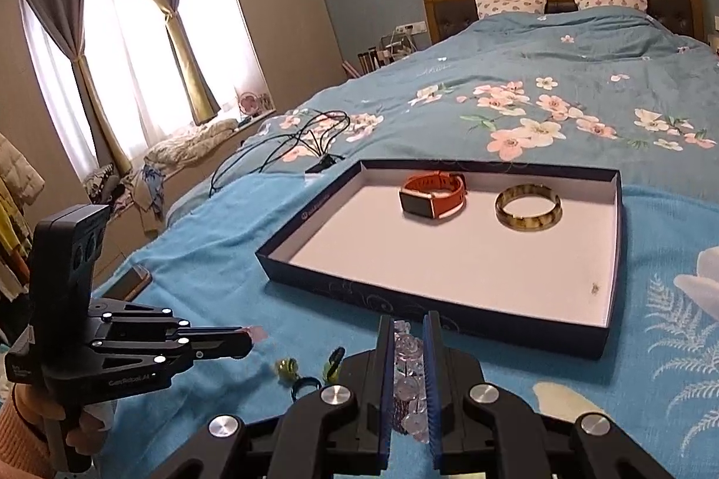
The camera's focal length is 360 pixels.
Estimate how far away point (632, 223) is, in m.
0.271
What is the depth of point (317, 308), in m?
0.290
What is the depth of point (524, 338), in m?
0.207
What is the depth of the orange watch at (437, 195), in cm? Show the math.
Actual span ≈ 6.6 cm
Endpoints: (399, 195), (466, 195)
Span in pixels = 466 − 399 = 67 px
Distance = focal length × actual span / span in pixels = 360 × 6.6 / 67 = 35.5 cm
